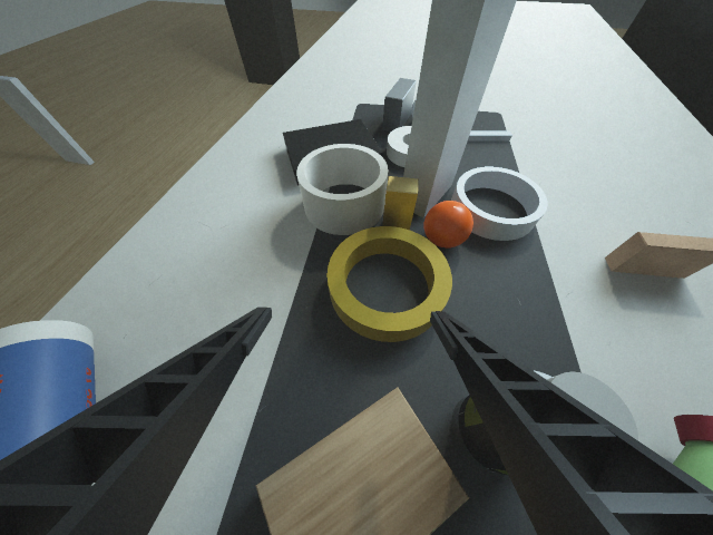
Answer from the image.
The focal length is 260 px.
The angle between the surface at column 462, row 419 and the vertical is 0°.
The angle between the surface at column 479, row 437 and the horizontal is 90°.
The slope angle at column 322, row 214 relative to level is 90°.
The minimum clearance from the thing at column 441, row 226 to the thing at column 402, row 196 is 13 mm.
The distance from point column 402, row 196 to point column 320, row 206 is 78 mm.
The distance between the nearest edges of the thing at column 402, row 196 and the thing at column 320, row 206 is 4 mm.
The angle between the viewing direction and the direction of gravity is 35°.
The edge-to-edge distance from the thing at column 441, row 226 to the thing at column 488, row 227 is 10 mm.
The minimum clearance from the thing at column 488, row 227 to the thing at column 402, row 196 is 52 mm.
